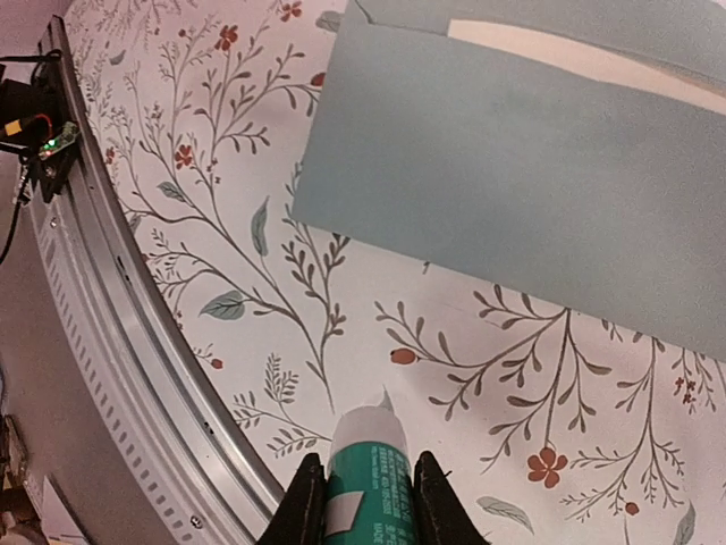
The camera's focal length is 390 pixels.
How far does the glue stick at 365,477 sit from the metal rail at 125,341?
Best guess: 22.3 cm.
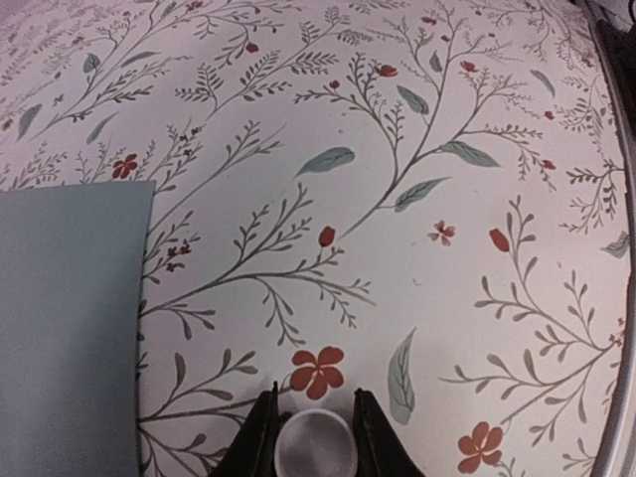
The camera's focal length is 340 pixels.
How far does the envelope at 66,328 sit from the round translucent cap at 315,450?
Best guess: 9.7 cm.
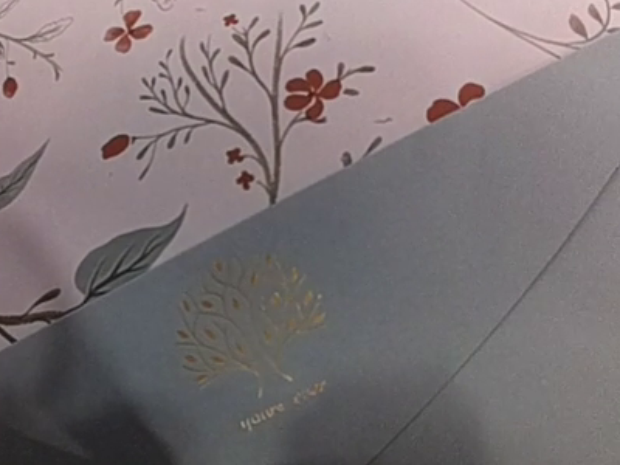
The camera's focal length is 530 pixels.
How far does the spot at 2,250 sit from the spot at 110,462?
Best guess: 6.3 cm.
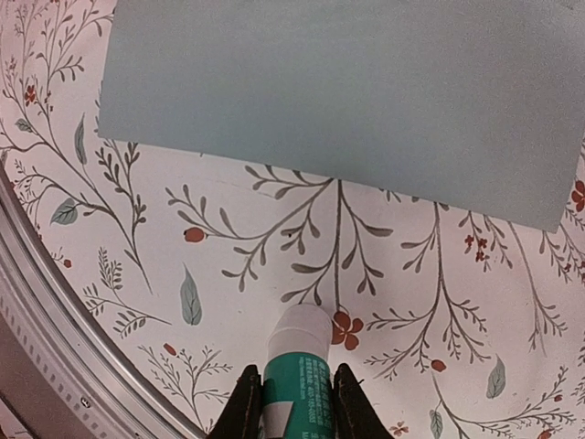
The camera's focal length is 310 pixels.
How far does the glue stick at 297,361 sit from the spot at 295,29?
Best guess: 11.5 cm.
